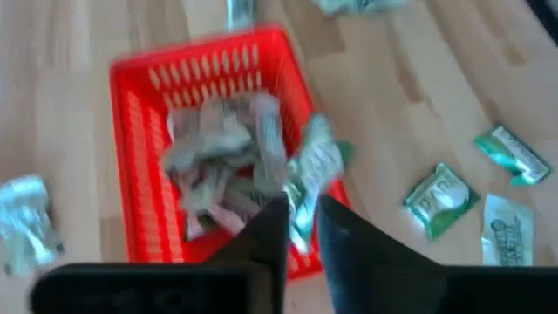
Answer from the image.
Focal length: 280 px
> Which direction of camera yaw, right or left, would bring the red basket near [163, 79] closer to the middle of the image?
left
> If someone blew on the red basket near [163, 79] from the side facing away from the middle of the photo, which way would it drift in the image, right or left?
right
